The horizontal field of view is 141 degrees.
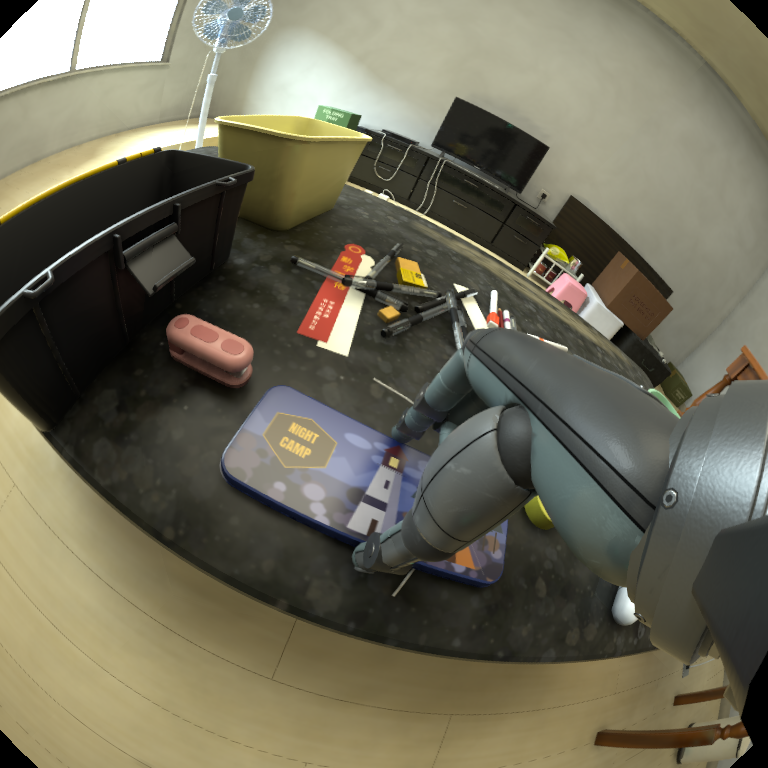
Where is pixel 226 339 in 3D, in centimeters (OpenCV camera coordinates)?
(-11.0, -3.1, 19.8)

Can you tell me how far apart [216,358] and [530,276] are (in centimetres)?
238.3

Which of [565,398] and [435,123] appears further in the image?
[435,123]

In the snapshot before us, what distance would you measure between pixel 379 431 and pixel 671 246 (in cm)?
306.6

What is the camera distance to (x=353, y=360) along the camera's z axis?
0.898ft

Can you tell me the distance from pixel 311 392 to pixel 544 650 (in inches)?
11.28

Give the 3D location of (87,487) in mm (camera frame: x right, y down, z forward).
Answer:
(-597, 208, 398)

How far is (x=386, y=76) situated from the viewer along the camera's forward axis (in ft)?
5.00

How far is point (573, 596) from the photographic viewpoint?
0.20m

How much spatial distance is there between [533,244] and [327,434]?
89.07 inches

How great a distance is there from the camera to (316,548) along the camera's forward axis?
0.17 m

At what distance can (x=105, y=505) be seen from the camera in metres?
0.40

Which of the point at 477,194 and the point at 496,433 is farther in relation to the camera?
the point at 477,194

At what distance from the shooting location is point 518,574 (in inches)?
7.83

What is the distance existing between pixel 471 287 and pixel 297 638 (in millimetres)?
679

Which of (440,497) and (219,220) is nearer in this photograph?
(440,497)

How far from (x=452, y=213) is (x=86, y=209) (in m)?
2.19

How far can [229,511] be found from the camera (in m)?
0.16

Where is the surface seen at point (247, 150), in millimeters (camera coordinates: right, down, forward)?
(-159, -272, 267)

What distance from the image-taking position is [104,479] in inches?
5.25

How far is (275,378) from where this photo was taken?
0.23 metres

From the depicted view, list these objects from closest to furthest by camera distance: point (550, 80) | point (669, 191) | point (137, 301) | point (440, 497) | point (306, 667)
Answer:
point (440, 497) → point (137, 301) → point (306, 667) → point (550, 80) → point (669, 191)

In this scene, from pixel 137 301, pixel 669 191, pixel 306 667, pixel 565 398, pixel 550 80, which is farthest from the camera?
pixel 669 191
